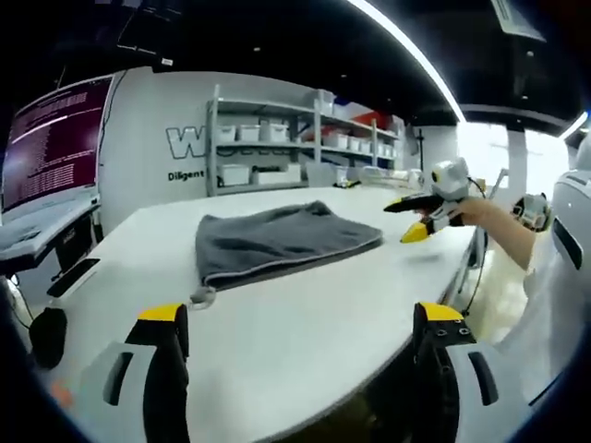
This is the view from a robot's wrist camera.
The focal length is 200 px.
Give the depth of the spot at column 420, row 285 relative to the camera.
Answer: Depth: 8.5 inches.
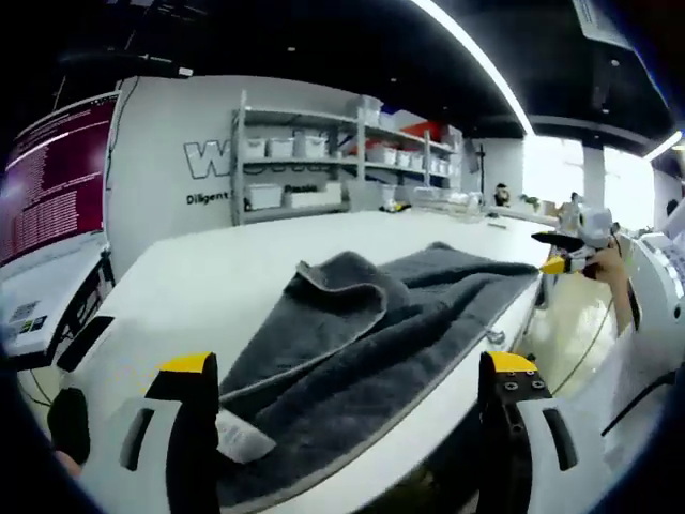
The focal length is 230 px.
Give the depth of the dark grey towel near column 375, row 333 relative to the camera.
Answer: Depth: 8.8 inches.
